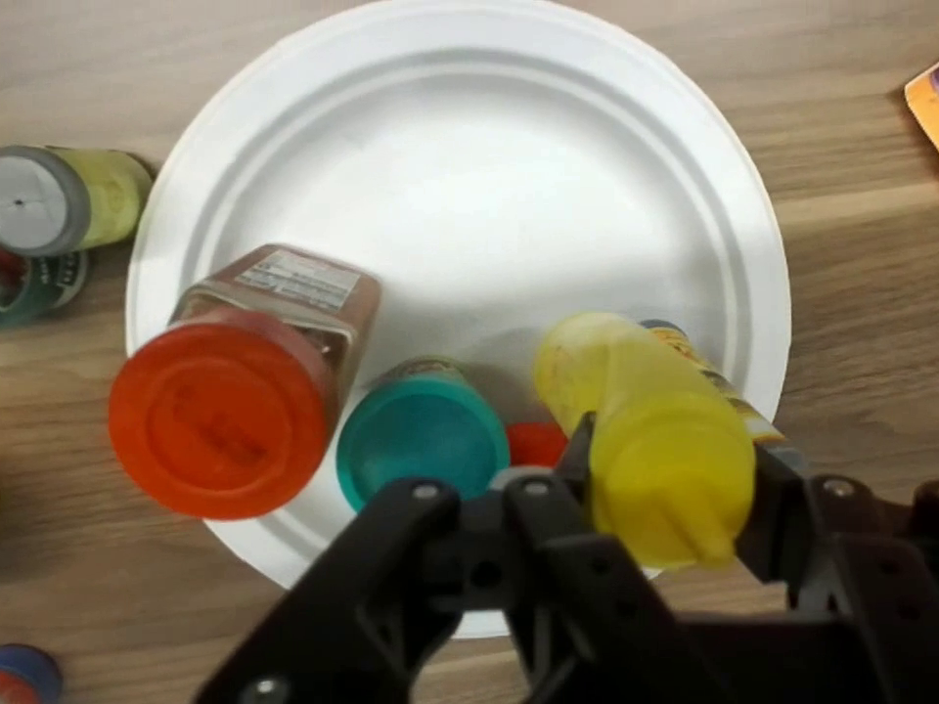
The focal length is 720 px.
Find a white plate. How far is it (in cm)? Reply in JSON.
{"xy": [463, 143], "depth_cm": 23.4}
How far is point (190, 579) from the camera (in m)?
0.275
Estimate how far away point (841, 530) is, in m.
0.114
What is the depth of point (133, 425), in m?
0.143
